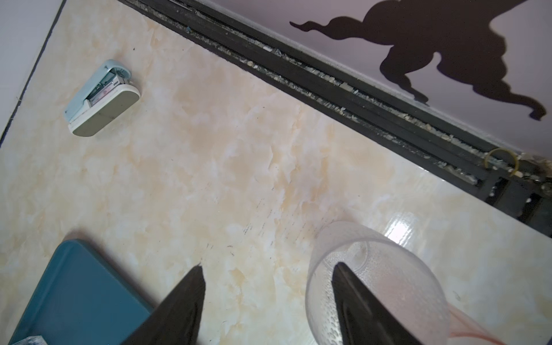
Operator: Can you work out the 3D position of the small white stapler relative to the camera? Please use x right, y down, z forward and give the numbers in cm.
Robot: [-21.1, -8.5, 25.1]
